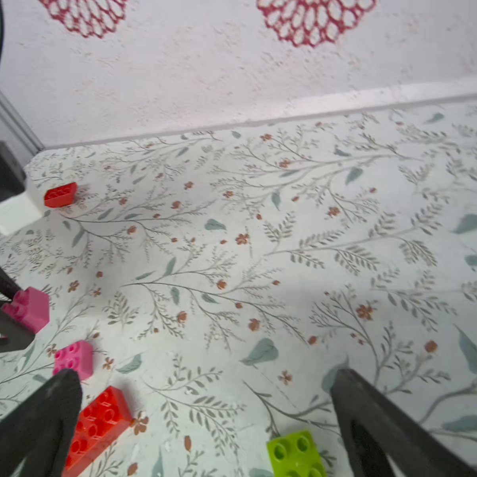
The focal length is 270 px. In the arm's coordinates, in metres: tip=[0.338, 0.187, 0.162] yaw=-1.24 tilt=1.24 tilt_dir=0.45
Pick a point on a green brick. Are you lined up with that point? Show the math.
Green brick: pixel (295, 454)
Spot straight below the gripper: (268, 443)
Gap right in the picture ≈ 0.017 m
Gap up in the picture ≈ -0.006 m
Picture right, in the arm's axes = (cos(yaw), sin(yaw)) = (cos(-1.24), sin(-1.24)) = (0.325, -0.946)
Picture up, in the arm's axes = (-sin(yaw), cos(yaw)) = (0.946, 0.325)
Move = gap right × picture right + gap up × picture up = 0.017 × (0.325, -0.946) + (-0.006) × (0.946, 0.325) = (0.000, -0.018) m
Target = tip + move = (0.338, 0.187) + (0.000, -0.018) = (0.338, 0.169) m
Length of the move = √(0.000² + (-0.018)²) = 0.018 m
Lined up (within 0.02 m)? 0.018 < 0.02, so yes
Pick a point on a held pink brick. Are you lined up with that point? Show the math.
Held pink brick: pixel (29, 307)
Spot straight below the gripper: (268, 443)
Gap right in the picture ≈ -0.170 m
Gap up in the picture ≈ 0.078 m
Picture right, in the arm's axes = (cos(yaw), sin(yaw)) = (cos(-1.24), sin(-1.24)) = (0.325, -0.946)
Picture up, in the arm's axes = (-sin(yaw), cos(yaw)) = (0.946, 0.325)
Move = gap right × picture right + gap up × picture up = -0.170 × (0.325, -0.946) + 0.078 × (0.946, 0.325) = (0.019, 0.186) m
Target = tip + move = (0.338, 0.187) + (0.019, 0.186) = (0.357, 0.373) m
Length of the move = √(0.019² + 0.186²) = 0.187 m
Lined up (within 0.02 m)? 0.187 ≥ 0.02, so no
